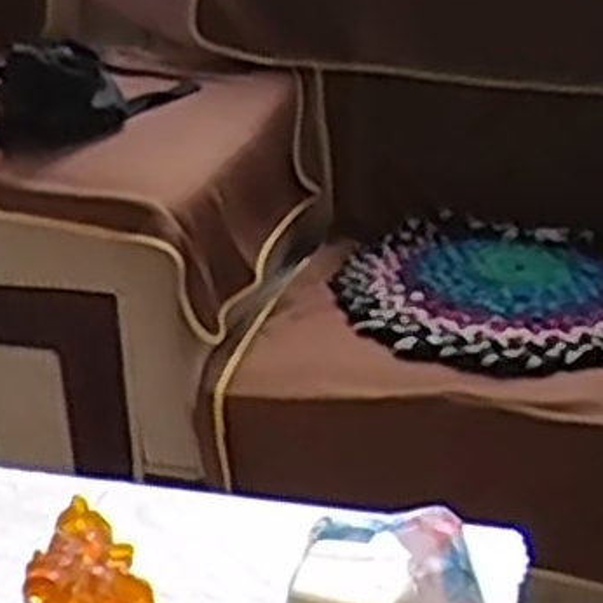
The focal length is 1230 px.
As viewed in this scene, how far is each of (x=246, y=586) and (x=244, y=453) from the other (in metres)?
0.608

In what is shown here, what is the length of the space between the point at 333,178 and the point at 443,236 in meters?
0.202

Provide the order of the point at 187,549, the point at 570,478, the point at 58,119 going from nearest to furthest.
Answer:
the point at 187,549 → the point at 570,478 → the point at 58,119

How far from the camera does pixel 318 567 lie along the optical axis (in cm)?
69.6

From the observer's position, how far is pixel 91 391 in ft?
4.574

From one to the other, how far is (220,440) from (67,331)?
20.4 centimetres

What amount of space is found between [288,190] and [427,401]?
0.501 m

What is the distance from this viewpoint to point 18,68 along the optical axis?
1.528 m

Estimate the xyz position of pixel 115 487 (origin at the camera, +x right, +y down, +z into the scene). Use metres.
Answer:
(-0.130, 0.131, 0.867)

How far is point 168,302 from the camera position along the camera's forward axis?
1.288m

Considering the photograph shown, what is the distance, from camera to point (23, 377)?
1.407 m

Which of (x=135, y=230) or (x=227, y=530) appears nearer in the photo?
(x=227, y=530)

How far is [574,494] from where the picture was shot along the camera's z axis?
50.12 inches

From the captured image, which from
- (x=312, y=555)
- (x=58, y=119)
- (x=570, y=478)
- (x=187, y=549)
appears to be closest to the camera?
(x=312, y=555)

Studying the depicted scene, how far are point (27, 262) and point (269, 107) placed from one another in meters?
0.419

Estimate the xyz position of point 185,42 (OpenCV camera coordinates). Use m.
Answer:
(-0.162, -0.363, 1.787)

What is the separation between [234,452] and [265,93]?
1.642 feet

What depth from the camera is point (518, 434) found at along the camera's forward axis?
4.111 feet

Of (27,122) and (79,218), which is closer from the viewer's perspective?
(79,218)

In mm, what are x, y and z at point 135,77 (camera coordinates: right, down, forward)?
(-226, -304, 1733)

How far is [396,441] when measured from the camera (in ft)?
4.295

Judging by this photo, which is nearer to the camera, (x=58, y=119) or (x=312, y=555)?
(x=312, y=555)

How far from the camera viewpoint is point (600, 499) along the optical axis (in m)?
1.265
